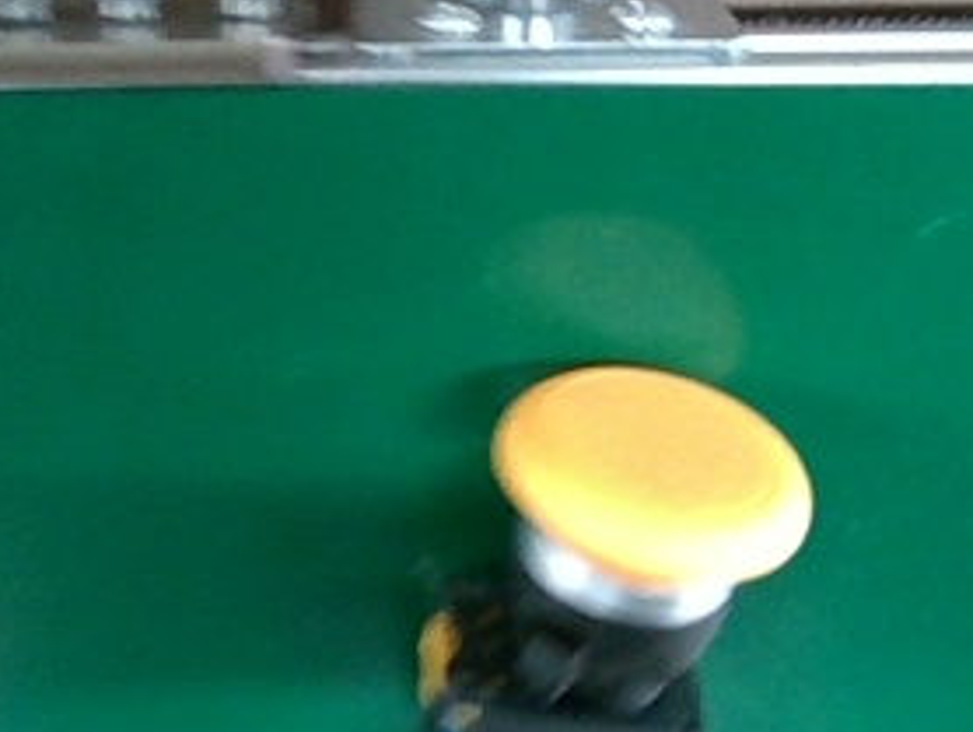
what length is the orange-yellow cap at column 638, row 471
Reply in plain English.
Taking its longest dimension, the orange-yellow cap at column 638, row 471 measures about 40 mm.

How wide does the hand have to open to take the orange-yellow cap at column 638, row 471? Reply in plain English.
To fit around the orange-yellow cap at column 638, row 471, the fingers should spread 28 mm.

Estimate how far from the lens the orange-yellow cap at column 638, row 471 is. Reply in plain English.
The camera sees the orange-yellow cap at column 638, row 471 at a depth of 176 mm.

